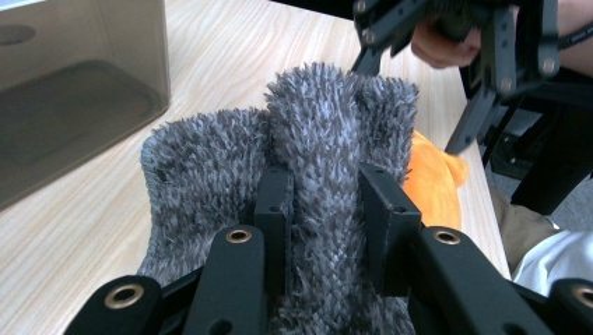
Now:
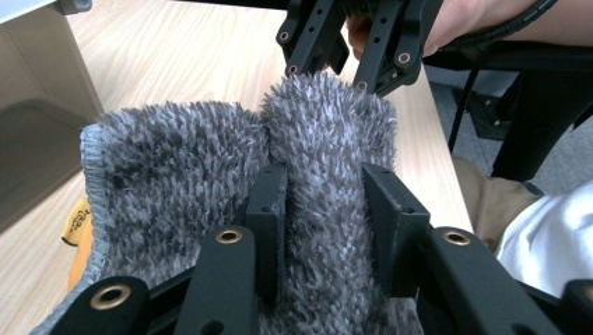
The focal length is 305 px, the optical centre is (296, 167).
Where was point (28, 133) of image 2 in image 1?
[111, 84]
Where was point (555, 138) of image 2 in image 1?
[581, 178]
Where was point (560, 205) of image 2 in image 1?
[582, 240]
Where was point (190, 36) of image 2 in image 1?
[247, 26]
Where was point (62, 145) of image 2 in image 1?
[132, 102]
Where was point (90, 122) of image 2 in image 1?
[158, 86]
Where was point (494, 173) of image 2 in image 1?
[512, 204]
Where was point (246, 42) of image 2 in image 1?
[298, 39]
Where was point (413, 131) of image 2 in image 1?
hidden
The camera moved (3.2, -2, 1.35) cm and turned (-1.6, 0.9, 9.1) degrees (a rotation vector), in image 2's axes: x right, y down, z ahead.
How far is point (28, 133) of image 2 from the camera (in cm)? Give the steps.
Same point in image 1: (111, 84)
Lens distortion: small
With the camera's turn undone = (111, 84) rotated by (1.6, -0.9, -9.1) degrees = (91, 105)
Shift in x = 91 - 28 = 63 px
Pixels from centre = 91 - 296 = -205 px
Depth = (focal length · move right - pixels from centre · move ahead) / shift = (305 · 3.2 - (-205) · 1.35) / 63 = (976 - (-276.75)) / 63 = 1252.75 / 63 = 19.9 cm
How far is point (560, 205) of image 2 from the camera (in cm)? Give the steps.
Same point in image 1: (582, 240)
Lens distortion: small
With the camera's turn undone = (582, 240) rotated by (1.6, -0.9, -9.1) degrees = (579, 185)
Shift in y = 185 - 205 = -20 px
Pixels from centre = 185 - 167 = 18 px
Depth = (focal length · move down - pixels from centre · move ahead) / shift = (305 · (-2) - 18 · 1.35) / (-20) = (-610 - 24.3) / (-20) = -634.3 / (-20) = 31.7 cm
